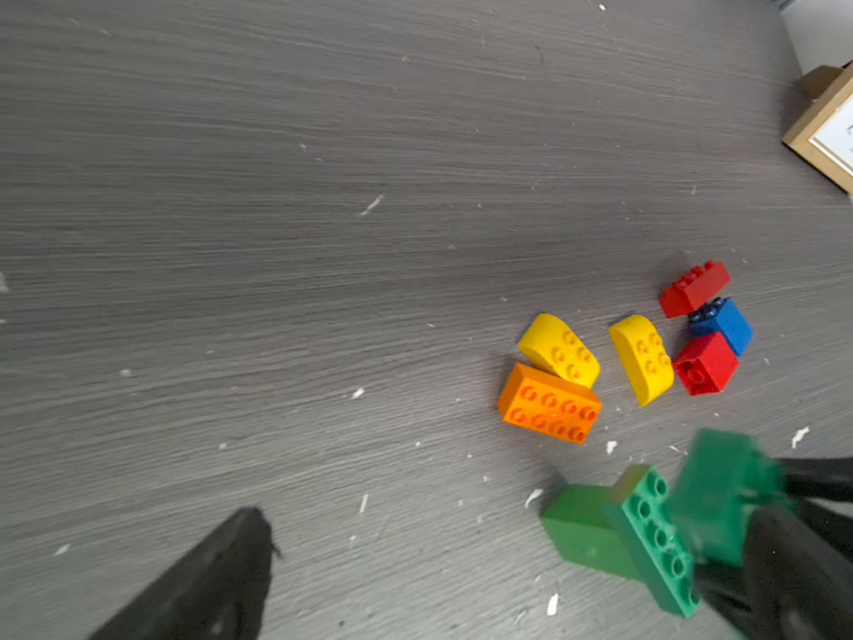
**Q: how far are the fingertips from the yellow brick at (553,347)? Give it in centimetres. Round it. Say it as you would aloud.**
Twenty-six centimetres

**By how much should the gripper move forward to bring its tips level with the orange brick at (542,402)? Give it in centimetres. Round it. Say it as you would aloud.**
Nineteen centimetres

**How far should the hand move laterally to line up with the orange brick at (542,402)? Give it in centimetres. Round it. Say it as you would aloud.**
Right by three centimetres

